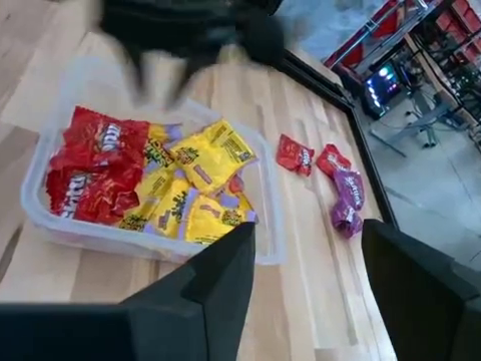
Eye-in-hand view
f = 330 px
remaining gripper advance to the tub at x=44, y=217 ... 9.5 cm.
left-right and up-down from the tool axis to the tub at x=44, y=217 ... 16.6 cm to the left; 4.2 cm down.
